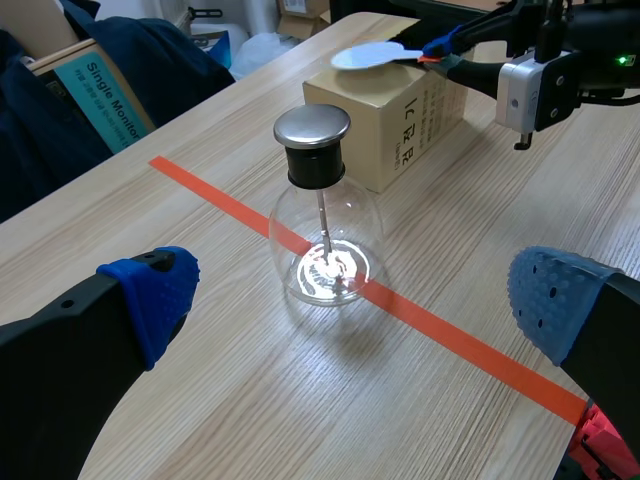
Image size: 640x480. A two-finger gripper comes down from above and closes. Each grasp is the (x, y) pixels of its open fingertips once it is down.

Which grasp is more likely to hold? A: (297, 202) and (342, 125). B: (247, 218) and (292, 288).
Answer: A

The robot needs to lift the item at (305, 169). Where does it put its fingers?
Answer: [[267, 179], [371, 158]]

